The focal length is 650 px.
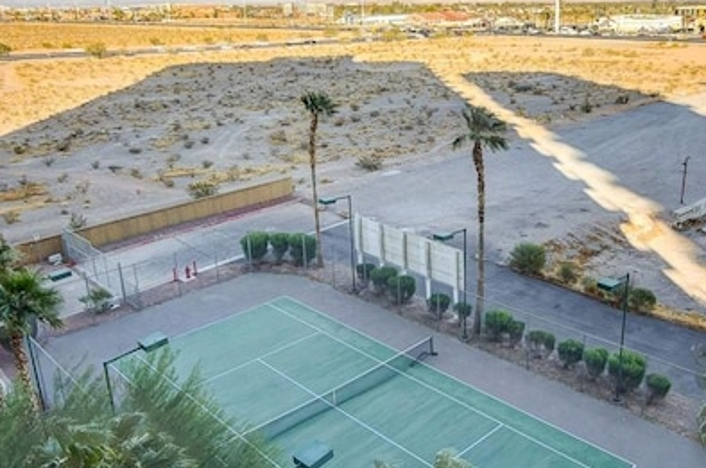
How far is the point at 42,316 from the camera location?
56.1 feet

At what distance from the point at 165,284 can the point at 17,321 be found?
38.1ft

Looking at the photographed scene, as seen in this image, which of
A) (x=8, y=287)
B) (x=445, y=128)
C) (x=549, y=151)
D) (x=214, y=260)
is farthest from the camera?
(x=445, y=128)

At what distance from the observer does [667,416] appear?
17833mm

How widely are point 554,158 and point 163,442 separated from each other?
40053 mm

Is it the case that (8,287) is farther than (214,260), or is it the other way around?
(214,260)

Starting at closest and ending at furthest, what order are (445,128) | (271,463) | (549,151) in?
(271,463)
(549,151)
(445,128)

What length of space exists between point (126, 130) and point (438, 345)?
4527 centimetres

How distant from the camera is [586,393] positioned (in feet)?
63.3

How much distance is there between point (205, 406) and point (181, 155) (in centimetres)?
3905

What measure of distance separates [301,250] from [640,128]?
1519 inches

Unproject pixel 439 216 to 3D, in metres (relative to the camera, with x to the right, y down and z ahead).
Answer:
(4.73, -0.98, 34.90)

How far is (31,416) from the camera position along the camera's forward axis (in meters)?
14.2

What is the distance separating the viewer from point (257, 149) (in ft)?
172

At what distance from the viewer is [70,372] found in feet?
69.1

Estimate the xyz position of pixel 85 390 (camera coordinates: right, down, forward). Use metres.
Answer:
(-5.75, 3.36, 15.22)

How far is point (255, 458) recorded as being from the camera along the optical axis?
44.9ft

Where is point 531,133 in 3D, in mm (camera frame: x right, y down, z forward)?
(15119, -8504, 53613)

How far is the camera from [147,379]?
15.2 m

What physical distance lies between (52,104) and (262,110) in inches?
858

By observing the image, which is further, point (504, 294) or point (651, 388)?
point (504, 294)

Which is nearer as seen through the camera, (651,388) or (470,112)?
(651,388)

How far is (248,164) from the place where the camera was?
4860cm
